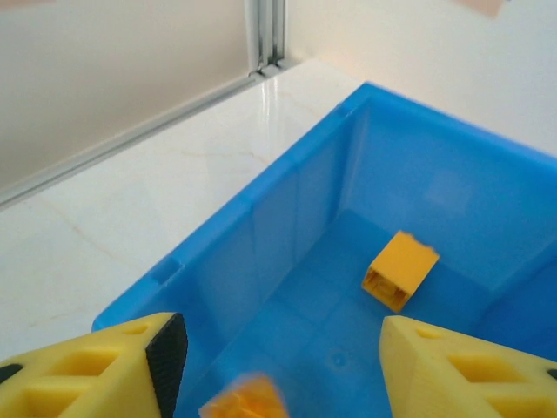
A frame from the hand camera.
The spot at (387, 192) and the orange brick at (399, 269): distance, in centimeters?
The 3D distance between the spot at (387, 192) and the orange brick at (399, 269) comes to 5.9 cm.
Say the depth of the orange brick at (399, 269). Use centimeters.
In camera coordinates, the orange brick at (399, 269) has a depth of 22.4 cm.
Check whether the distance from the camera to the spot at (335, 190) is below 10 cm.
no
